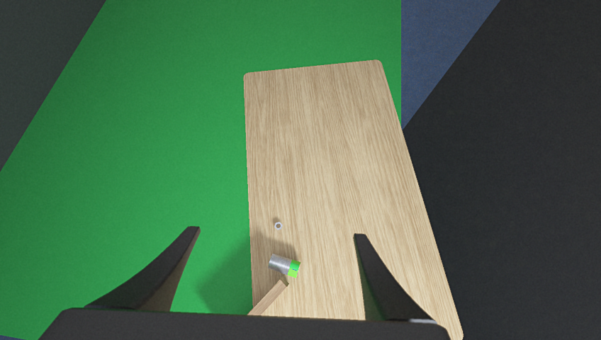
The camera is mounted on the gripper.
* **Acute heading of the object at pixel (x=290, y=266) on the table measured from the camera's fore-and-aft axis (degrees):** 71°
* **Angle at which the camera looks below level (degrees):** 69°
